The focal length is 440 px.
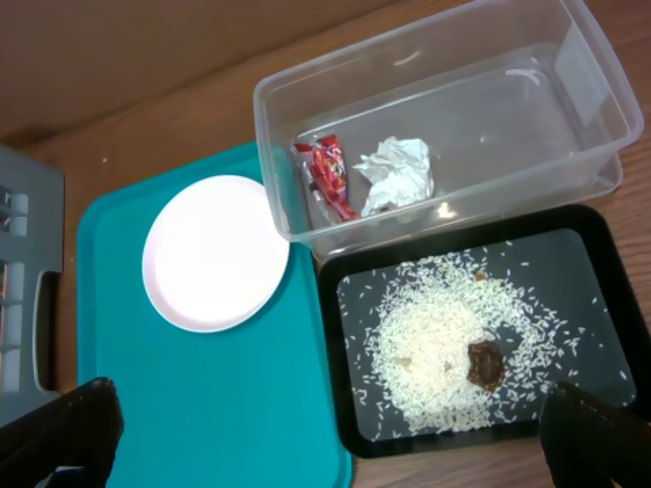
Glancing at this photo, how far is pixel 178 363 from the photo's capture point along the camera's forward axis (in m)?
0.50

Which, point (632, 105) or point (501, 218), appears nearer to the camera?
point (632, 105)

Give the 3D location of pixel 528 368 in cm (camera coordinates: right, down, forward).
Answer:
(18.4, 11.3, 39.8)

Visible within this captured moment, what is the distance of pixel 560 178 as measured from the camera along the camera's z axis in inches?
14.95

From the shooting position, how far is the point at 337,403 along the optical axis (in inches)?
16.50

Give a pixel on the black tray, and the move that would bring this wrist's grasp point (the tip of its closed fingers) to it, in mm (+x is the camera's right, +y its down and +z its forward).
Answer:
(610,285), offset (257, 3, 298)

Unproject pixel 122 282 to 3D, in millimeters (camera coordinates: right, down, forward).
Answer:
(-254, 48, 553)

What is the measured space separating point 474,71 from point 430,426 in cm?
38.2

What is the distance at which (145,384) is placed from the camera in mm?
502

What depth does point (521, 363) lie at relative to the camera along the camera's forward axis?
1.313 feet

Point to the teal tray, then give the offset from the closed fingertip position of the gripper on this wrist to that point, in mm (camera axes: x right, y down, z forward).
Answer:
(170, 393), offset (-173, 132, 395)

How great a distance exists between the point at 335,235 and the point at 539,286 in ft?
0.66

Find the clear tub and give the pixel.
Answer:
(577, 100)

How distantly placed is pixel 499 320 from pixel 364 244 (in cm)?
14.7

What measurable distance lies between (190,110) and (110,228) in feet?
0.64

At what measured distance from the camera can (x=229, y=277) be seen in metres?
0.51

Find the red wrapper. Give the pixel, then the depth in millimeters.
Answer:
[328,172], 496 millimeters

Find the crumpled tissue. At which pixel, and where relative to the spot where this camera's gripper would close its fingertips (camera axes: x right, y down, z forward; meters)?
[395, 172], offset (0.069, -0.105, 0.344)

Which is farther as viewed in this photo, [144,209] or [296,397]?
[144,209]

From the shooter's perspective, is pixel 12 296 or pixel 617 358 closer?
pixel 617 358

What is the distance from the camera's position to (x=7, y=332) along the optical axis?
49.8 centimetres

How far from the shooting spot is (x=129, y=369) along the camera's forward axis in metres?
0.51
